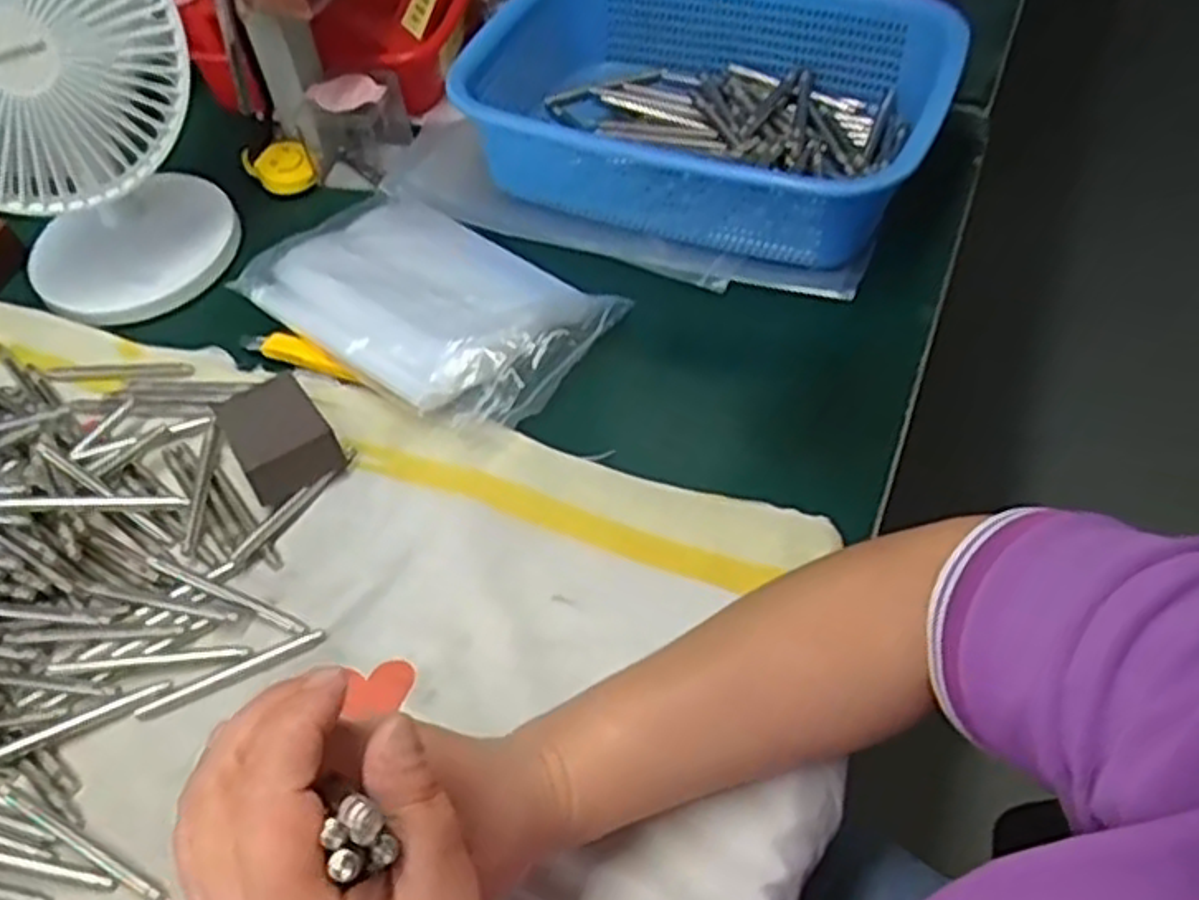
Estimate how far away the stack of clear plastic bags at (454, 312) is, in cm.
56.9
